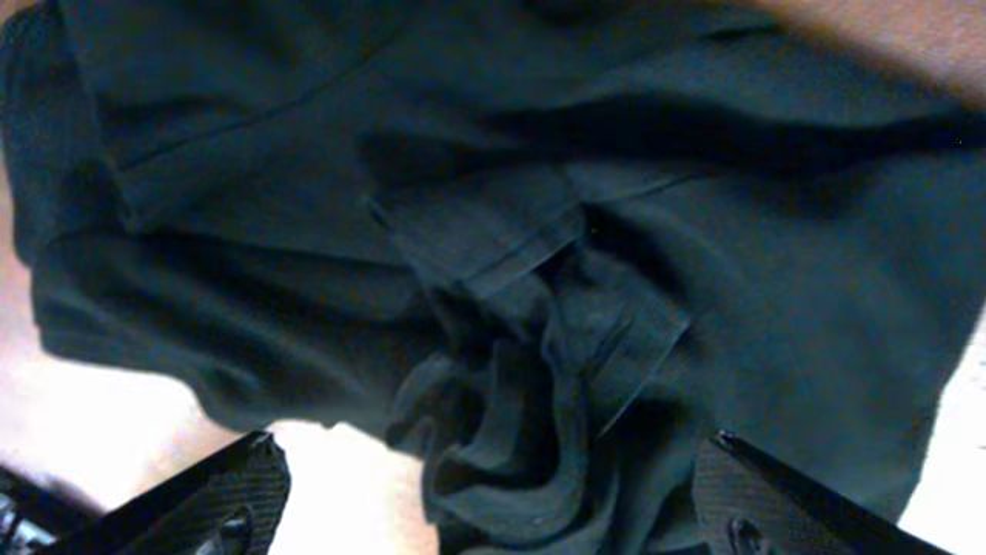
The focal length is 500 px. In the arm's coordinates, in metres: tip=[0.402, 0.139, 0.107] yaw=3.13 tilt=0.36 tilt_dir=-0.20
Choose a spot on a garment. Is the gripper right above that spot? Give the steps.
Garment: pixel (549, 236)
Spot straight below the gripper: (576, 298)
Offset right in the image ≈ -0.010 m
Offset up in the image ≈ 0.021 m
Image right, in the arm's axes = (cos(yaw), sin(yaw)) = (cos(3.13), sin(3.13)) = (-1.000, 0.012)
Image up, in the arm's axes = (-sin(yaw), cos(yaw)) = (-0.012, -1.000)
Move = offset right × image right + offset up × image up = -0.010 × (-1.000, 0.012) + 0.021 × (-0.012, -1.000) = (0.010, -0.021) m
New position = tip + move = (0.402, 0.139) + (0.010, -0.021) = (0.412, 0.118) m
Length of the move = √(0.010² + (-0.021)²) = 0.023 m
Lined up (within 0.02 m)? 0.023 ≥ 0.02, so no
